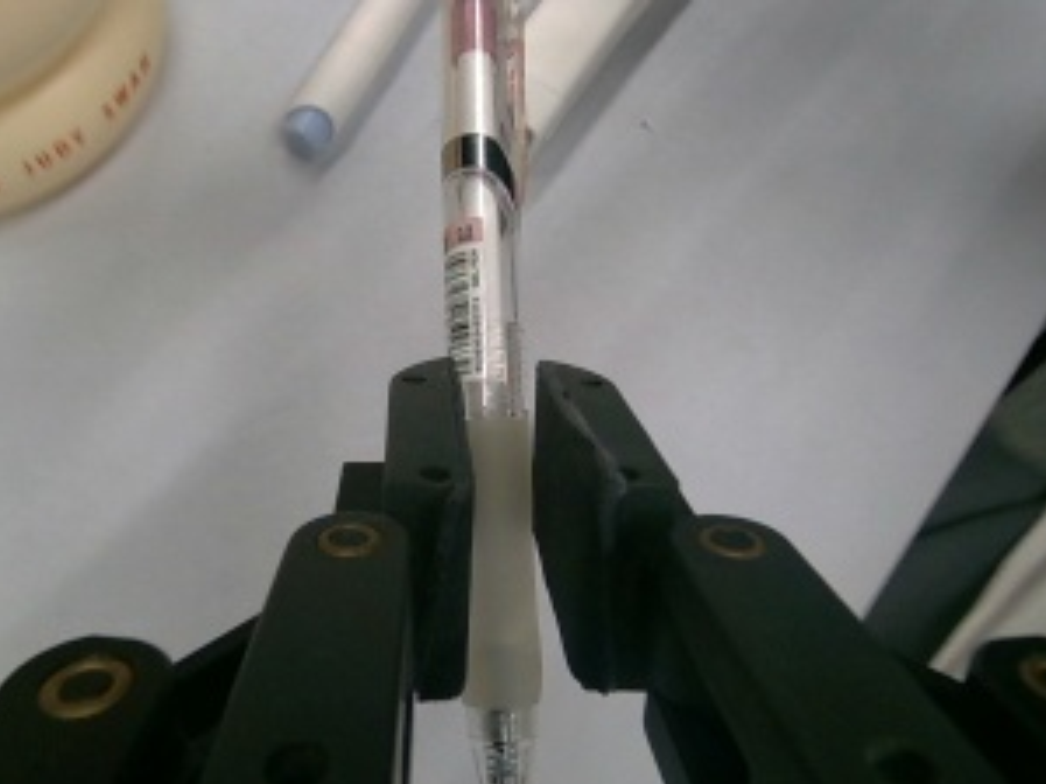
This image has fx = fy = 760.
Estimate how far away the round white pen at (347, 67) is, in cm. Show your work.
True size ≈ 1.4 cm
Endpoints: (327, 53), (376, 87)
Apparent size = √((376 − 327)² + (87 − 53)²) = 60 px
Depth = focal length × true size ÷ apparent size = 760 × 1.4 ÷ 60 = 17.7 cm
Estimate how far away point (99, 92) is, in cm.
15.4
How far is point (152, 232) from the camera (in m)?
0.176
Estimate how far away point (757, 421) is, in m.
0.191
